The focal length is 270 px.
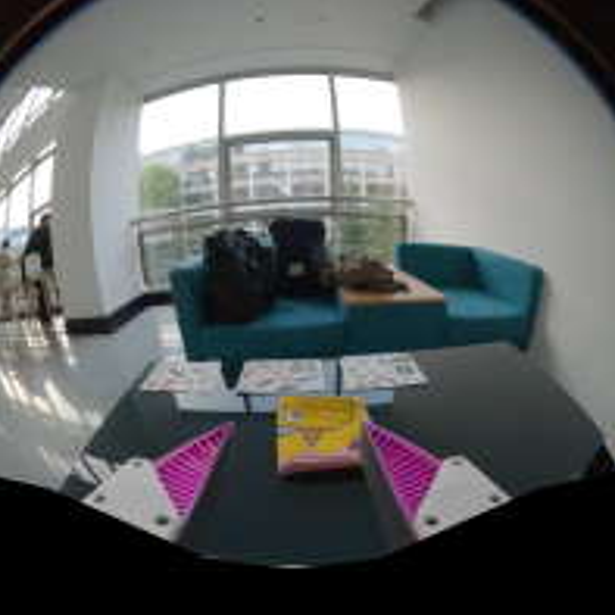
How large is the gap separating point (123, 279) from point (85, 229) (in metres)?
0.774

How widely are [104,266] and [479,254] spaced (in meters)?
3.272

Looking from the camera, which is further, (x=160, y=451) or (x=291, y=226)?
(x=291, y=226)

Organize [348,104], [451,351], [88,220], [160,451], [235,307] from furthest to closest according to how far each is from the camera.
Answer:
[348,104], [88,220], [235,307], [451,351], [160,451]

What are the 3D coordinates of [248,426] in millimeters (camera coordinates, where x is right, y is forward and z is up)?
(-117, 501, -236)

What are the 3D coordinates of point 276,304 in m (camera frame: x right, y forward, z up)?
(-0.153, 1.339, 0.016)

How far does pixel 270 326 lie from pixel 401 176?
2648 millimetres

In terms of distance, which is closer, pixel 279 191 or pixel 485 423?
pixel 485 423

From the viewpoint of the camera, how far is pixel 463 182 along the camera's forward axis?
1.725 meters

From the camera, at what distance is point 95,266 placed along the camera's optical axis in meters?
2.054

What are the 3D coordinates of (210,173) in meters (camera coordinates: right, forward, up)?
(-1.097, 2.755, 1.574)

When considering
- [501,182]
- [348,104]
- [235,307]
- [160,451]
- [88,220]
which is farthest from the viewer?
[348,104]

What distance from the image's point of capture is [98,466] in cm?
33.2

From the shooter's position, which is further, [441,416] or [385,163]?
[385,163]

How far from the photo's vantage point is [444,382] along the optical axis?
0.610m

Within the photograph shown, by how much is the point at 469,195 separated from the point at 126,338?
315.3 cm

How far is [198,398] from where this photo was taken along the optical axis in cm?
58.5

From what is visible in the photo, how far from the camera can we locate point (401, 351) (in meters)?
1.113

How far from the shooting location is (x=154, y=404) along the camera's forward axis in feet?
1.805

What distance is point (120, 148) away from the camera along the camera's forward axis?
2134 millimetres

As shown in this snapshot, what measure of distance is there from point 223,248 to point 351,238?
222.7 centimetres

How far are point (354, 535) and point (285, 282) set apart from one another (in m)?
1.261

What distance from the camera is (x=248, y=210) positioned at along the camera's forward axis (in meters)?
2.878
